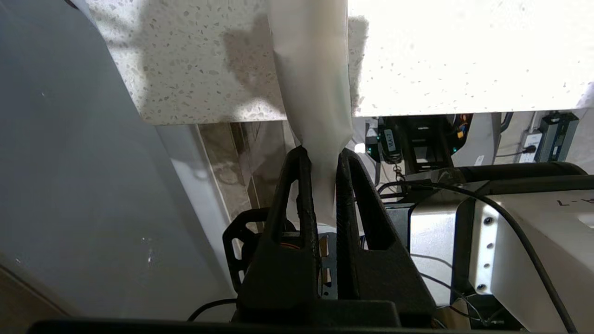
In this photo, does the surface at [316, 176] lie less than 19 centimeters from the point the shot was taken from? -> yes
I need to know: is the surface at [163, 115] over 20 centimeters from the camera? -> yes
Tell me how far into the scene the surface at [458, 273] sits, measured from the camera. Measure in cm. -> roughly 38.3 centimeters
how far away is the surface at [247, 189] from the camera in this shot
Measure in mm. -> roughly 717 millimeters
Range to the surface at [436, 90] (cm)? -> roughly 23.4 centimeters
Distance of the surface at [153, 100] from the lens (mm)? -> roughly 253 millimeters
